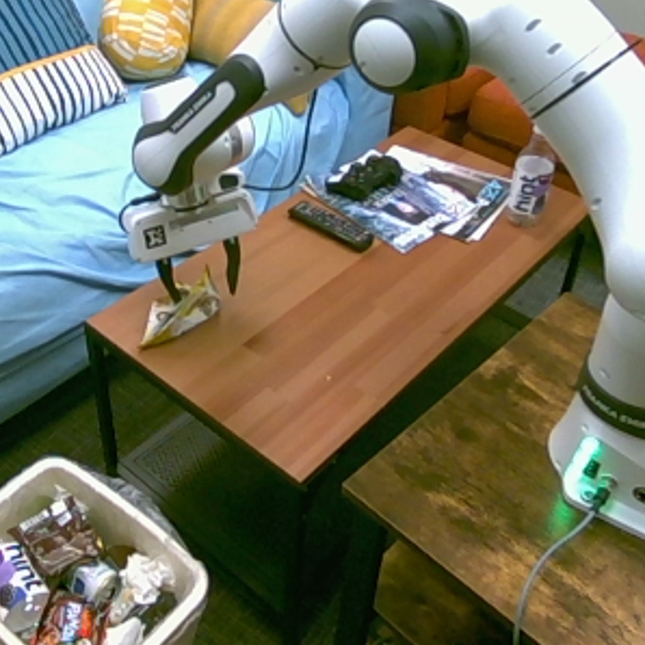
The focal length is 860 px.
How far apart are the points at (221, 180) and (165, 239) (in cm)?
12.0
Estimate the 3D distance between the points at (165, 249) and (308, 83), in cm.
39.2
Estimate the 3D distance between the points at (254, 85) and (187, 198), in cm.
29.6
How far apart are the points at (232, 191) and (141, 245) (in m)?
0.16
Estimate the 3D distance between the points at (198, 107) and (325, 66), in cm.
16.4
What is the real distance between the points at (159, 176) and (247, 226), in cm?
25.0
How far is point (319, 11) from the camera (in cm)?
92.9
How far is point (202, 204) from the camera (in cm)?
126.4
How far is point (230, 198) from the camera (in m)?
1.28
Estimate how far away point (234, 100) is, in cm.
100.0
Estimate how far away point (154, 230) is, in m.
1.26
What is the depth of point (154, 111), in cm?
119.4
